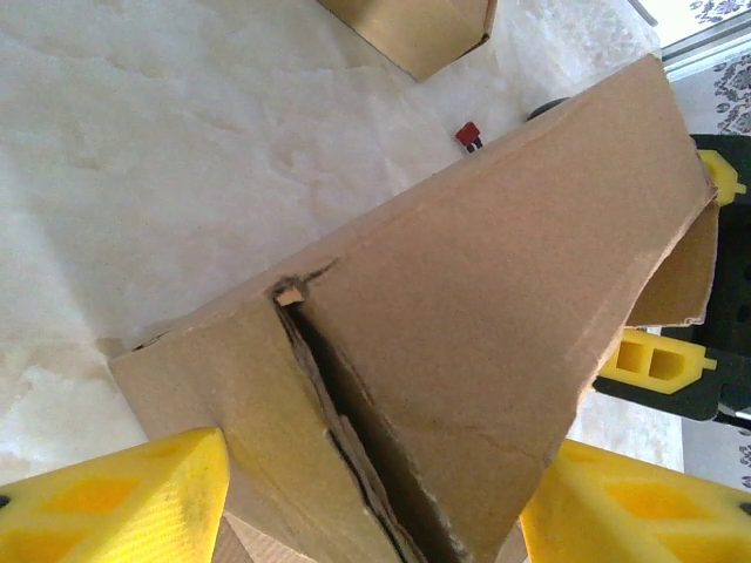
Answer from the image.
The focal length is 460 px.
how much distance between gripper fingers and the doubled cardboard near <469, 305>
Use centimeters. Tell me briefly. My estimate: 4.0 centimetres.
